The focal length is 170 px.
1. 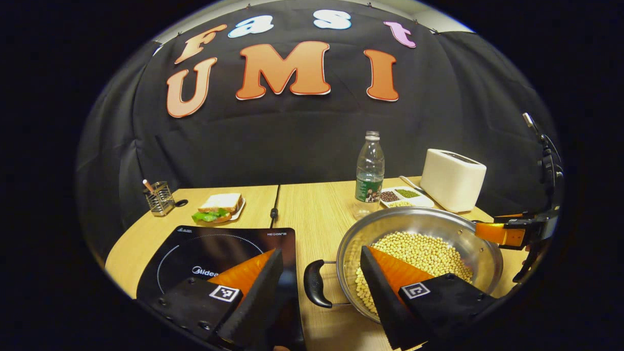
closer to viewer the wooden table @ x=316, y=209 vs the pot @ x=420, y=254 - The pot.
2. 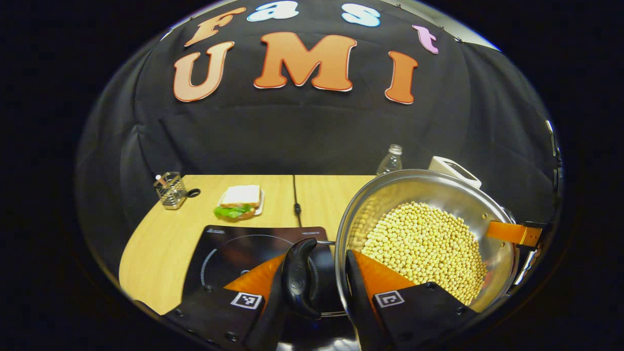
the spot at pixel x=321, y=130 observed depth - 62.2 cm.
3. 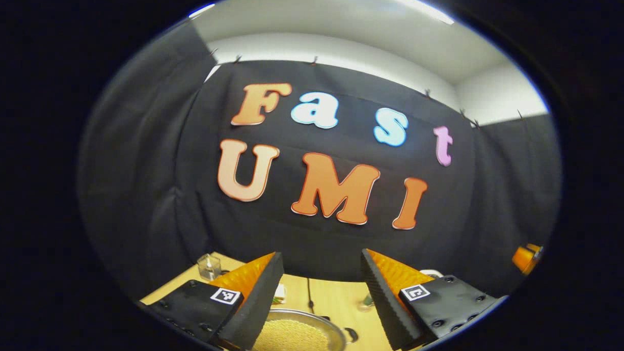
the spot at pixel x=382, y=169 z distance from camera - 73.7 cm.
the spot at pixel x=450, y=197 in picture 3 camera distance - 71.9 cm.
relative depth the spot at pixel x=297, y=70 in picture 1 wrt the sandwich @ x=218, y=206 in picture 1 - 15.1 cm.
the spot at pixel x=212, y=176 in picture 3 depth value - 74.7 cm.
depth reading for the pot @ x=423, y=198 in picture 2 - 20.2 cm.
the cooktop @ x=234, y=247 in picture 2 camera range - 24.2 cm.
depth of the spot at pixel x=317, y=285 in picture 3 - 59.0 cm.
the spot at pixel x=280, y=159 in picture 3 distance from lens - 74.1 cm.
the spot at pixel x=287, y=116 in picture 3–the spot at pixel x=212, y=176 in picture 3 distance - 52.6 cm.
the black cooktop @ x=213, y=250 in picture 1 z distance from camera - 19.3 cm.
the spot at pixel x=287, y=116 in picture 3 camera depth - 76.2 cm.
